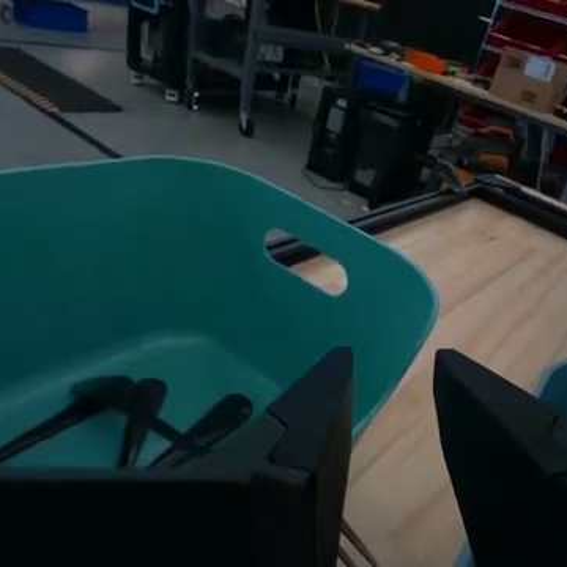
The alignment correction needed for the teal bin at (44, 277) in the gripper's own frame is 0.165 m to the left and 0.026 m down.
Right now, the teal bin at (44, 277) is 0.220 m from the gripper tips.
